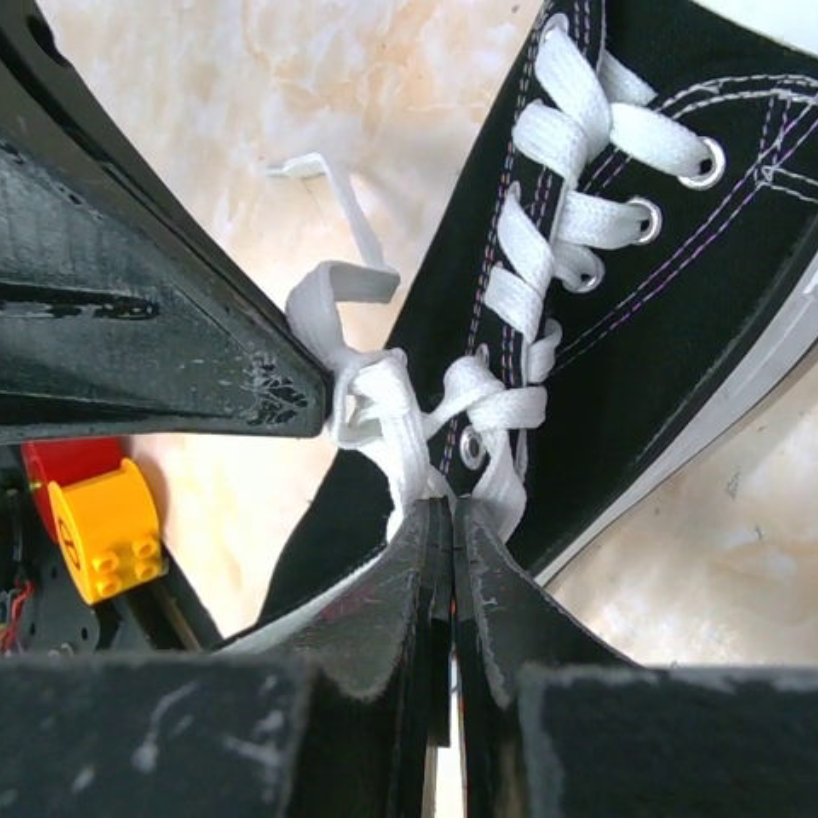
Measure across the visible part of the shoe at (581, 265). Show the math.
Actual span ≈ 8.5 cm
Edges: (465, 165), (749, 410)
Span in the image = sqrt((749 - 465)^2 + (410 - 165)^2) = 375 px
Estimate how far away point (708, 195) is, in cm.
13.9
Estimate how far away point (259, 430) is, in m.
0.14
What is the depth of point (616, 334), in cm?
15.6
